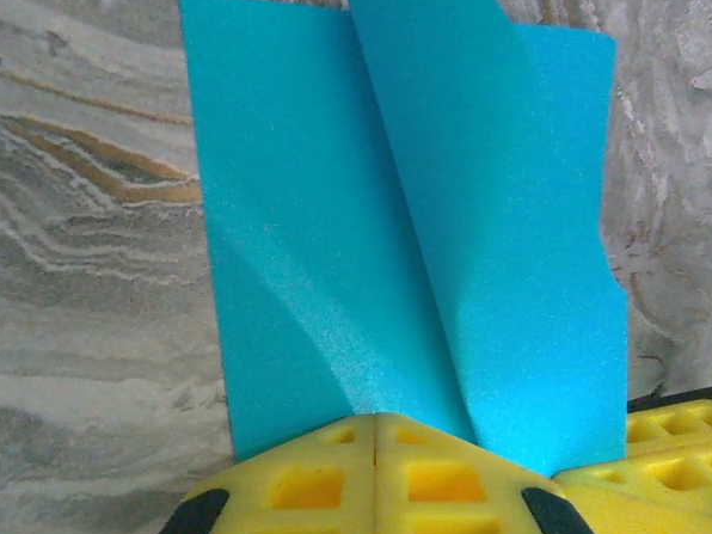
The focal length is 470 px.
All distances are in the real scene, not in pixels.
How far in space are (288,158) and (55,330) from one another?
0.04 m

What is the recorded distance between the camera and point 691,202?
147mm

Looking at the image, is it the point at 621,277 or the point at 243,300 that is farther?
the point at 621,277

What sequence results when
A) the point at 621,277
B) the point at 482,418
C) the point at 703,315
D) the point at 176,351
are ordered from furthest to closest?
the point at 703,315 → the point at 621,277 → the point at 482,418 → the point at 176,351

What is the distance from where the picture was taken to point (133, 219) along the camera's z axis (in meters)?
0.07

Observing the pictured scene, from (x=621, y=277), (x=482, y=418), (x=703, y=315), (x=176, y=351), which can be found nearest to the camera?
(x=176, y=351)

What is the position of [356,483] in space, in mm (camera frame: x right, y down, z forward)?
(0, 30, 65)

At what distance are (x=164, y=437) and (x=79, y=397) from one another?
14mm

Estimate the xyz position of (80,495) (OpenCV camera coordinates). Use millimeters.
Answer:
(-40, 33, 69)

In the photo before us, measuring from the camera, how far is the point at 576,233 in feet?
0.37

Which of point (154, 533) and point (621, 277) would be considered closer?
point (154, 533)

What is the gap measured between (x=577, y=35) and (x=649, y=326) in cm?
9.4

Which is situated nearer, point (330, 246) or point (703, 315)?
point (330, 246)

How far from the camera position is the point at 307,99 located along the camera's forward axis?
7.5 centimetres

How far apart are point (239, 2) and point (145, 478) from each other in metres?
0.07

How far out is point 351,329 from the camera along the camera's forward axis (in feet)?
0.28

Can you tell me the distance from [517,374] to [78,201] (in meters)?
0.09

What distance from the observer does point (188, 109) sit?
0.220 ft

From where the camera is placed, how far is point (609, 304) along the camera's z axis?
0.12m

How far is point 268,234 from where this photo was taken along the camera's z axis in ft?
0.25

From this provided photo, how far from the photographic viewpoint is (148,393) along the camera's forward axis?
2.80 inches

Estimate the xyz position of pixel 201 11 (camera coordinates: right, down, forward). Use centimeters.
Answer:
(-2.2, -3.6, 6.6)

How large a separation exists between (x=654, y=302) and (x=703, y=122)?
5.9 cm
